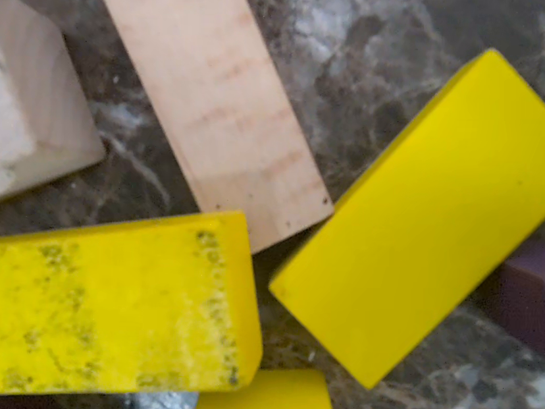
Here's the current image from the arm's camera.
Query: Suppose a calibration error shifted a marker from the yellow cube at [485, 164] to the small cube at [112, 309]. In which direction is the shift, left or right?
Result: left
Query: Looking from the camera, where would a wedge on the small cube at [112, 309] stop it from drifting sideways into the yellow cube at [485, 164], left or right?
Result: right
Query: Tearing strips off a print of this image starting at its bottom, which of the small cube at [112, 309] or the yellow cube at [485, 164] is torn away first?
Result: the small cube
